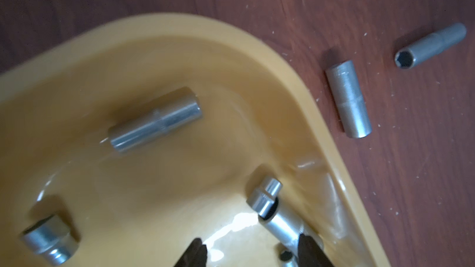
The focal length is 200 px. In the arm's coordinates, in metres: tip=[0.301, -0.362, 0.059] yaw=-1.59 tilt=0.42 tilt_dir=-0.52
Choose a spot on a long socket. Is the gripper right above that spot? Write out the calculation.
Long socket: pixel (281, 223)
Spot straight below the gripper: (242, 202)
Gap right in the picture ≈ 0.024 m
Gap up in the picture ≈ -0.010 m
Picture right, in the arm's axes = (cos(yaw), sin(yaw)) = (cos(-1.59), sin(-1.59)) = (-0.019, -1.000)
Picture up, in the arm's axes = (-sin(yaw), cos(yaw)) = (1.000, -0.019)
Move = gap right × picture right + gap up × picture up = 0.024 × (-0.019, -1.000) + (-0.010) × (1.000, -0.019) = (-0.010, -0.024) m
Target = tip + move = (0.301, -0.362) + (-0.010, -0.024) = (0.291, -0.386) m
Length of the move = √((-0.010)² + (-0.024)²) = 0.026 m
Lined up (within 0.02 m)? 0.026 ≥ 0.02, so no
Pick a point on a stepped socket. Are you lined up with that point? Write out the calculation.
Stepped socket: pixel (267, 194)
Spot straight below the gripper: (242, 202)
Gap right in the picture ≈ 0.015 m
Gap up in the picture ≈ 0.008 m
Picture right, in the arm's axes = (cos(yaw), sin(yaw)) = (cos(-1.59), sin(-1.59)) = (-0.019, -1.000)
Picture up, in the arm's axes = (-sin(yaw), cos(yaw)) = (1.000, -0.019)
Move = gap right × picture right + gap up × picture up = 0.015 × (-0.019, -1.000) + 0.008 × (1.000, -0.019) = (0.008, -0.015) m
Target = tip + move = (0.301, -0.362) + (0.008, -0.015) = (0.309, -0.377) m
Length of the move = √(0.008² + (-0.015)²) = 0.017 m
Lined up (within 0.02 m)? 0.017 < 0.02, so yes
